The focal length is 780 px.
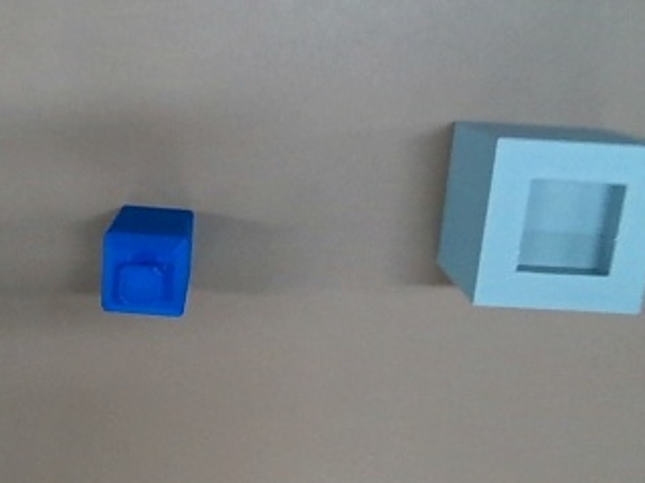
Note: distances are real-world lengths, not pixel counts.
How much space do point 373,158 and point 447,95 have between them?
2.26 inches

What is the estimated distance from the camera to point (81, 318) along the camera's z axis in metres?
0.49

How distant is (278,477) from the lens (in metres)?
0.54

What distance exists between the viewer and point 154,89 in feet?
1.50

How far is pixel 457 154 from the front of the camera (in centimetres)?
47.4

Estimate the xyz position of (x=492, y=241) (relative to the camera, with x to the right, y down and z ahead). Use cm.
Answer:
(8.8, 0.0, 42.6)

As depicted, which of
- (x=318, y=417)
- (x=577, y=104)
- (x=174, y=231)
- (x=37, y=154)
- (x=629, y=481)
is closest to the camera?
(x=174, y=231)

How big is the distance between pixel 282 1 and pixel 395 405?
27.1cm

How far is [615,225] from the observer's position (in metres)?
0.43

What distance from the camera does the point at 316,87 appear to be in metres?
0.47

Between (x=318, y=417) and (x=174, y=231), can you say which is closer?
(x=174, y=231)

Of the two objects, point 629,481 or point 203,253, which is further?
point 629,481

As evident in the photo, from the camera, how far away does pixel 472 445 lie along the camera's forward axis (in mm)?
546

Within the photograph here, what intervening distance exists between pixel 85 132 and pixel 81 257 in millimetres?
80

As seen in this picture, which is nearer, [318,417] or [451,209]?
[451,209]

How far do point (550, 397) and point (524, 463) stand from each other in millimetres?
52

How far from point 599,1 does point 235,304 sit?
28.2 centimetres

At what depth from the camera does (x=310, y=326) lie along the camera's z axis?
1.673ft

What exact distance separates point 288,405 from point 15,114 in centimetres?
25.7

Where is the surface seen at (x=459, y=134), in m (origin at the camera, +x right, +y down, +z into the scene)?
(0.079, -0.063, 0.473)

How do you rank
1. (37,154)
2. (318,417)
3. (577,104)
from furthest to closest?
(318,417) > (577,104) > (37,154)

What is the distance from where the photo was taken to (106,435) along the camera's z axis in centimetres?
51.4

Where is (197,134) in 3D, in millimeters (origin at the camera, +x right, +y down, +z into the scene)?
(-77, -65, 469)
